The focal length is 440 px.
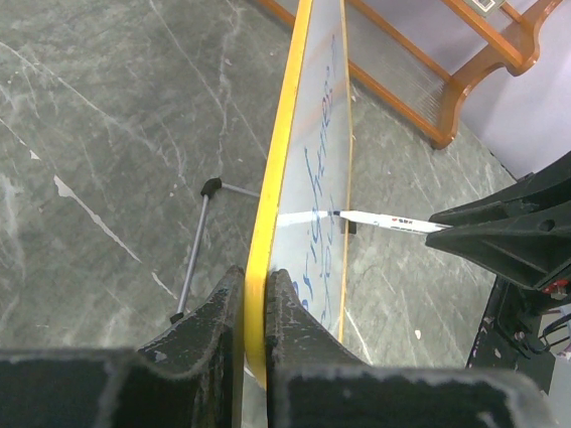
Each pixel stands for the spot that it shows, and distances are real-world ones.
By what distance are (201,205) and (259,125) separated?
138mm

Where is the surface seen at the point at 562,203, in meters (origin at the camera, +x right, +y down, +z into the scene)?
(0.166, -0.006, 0.261)

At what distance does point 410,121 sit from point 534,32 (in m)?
0.20

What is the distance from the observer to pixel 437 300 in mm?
521

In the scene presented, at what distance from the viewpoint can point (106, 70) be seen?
0.43 metres

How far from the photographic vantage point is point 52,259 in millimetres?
323

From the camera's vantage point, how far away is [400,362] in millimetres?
450

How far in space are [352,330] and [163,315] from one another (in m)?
0.19

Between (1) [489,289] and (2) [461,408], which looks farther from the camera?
(1) [489,289]

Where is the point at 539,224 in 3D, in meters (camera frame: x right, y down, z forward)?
(0.156, 0.006, 0.267)

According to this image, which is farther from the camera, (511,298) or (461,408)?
(511,298)

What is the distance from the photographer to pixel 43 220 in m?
0.33

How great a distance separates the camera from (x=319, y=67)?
0.24 meters

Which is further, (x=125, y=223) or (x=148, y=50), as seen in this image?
(x=148, y=50)

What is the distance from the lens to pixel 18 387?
0.03m

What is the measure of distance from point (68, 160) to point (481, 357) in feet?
1.62

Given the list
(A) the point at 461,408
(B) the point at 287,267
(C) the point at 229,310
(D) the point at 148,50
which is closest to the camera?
(A) the point at 461,408

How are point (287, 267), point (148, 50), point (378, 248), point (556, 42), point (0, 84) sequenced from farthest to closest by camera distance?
point (556, 42) → point (378, 248) → point (148, 50) → point (0, 84) → point (287, 267)

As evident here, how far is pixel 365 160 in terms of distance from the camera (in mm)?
571

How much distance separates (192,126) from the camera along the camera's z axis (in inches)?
17.75

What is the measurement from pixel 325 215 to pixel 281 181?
133mm

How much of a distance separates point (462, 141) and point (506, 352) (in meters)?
0.35

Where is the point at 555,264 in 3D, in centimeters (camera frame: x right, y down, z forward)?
(17.5, 3.3, 28.2)
